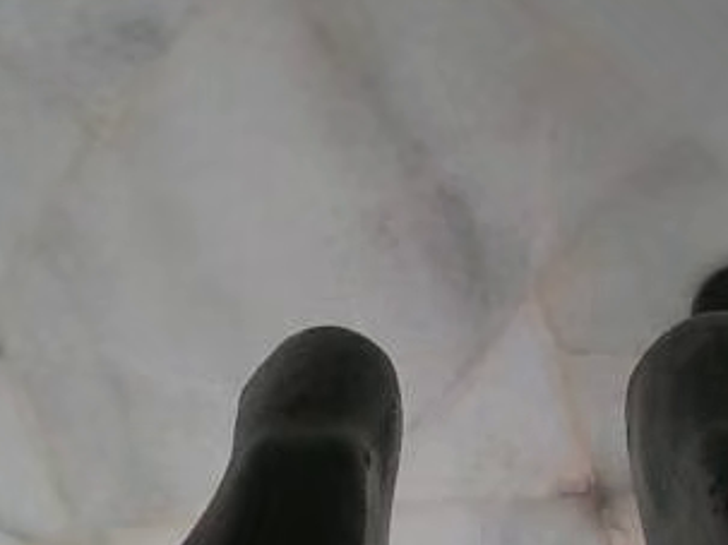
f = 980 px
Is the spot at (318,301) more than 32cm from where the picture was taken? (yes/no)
yes
